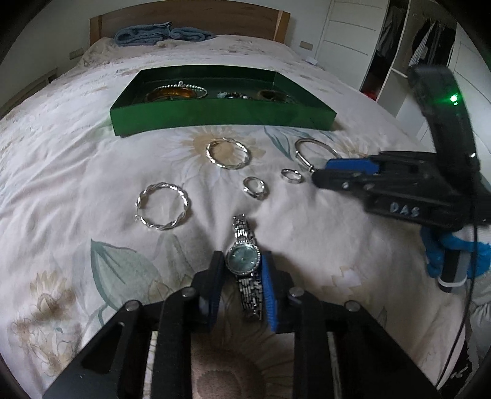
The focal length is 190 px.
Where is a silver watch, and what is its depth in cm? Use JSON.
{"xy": [242, 259], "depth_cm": 11.0}
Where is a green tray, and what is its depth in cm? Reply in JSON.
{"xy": [132, 115], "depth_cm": 15.8}
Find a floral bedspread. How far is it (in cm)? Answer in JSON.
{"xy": [89, 190], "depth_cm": 12.0}
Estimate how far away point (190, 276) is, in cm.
10.2
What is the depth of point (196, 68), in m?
0.302
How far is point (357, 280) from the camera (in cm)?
11.2
